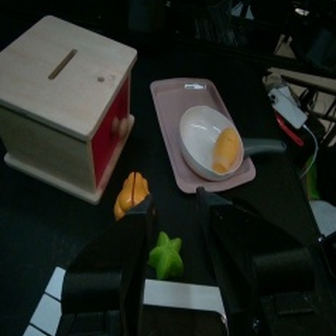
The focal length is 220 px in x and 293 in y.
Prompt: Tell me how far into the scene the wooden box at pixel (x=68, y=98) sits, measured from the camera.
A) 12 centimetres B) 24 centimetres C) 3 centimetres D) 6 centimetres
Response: B

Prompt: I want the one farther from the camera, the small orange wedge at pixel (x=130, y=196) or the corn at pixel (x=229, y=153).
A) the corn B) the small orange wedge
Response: A

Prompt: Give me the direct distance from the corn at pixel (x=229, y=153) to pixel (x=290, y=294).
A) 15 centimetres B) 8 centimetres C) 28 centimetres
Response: C

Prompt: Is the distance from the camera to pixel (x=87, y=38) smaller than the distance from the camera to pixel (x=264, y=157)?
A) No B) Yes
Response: B

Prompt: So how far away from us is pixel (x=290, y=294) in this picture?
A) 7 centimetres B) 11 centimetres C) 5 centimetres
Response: A

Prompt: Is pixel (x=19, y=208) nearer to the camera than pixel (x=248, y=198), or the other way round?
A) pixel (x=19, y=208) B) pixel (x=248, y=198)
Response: A

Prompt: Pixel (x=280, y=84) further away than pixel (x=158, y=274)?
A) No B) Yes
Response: B

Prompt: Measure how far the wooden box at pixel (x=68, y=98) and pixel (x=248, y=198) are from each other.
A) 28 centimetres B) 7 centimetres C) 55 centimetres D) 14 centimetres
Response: A

